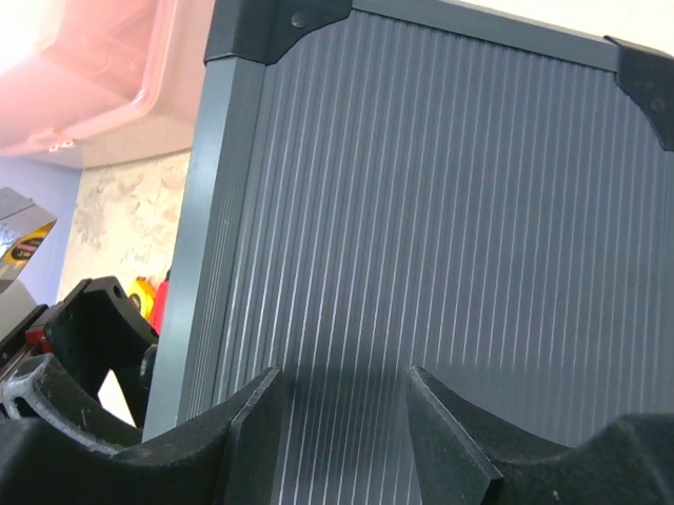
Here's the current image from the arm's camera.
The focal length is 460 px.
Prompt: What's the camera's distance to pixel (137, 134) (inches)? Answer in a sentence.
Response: In this image, the depth of pixel (137, 134) is roughly 20.5 inches.

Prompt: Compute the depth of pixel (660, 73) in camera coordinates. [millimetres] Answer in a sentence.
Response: The camera sees pixel (660, 73) at a depth of 179 millimetres.

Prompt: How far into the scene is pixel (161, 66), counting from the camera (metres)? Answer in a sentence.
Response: The z-distance from the camera to pixel (161, 66) is 0.446 metres.

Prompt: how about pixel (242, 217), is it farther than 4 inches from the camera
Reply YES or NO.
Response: YES

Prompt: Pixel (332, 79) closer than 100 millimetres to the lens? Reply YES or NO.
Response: NO

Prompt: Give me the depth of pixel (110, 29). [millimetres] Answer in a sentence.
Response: The z-distance from the camera to pixel (110, 29) is 416 millimetres.

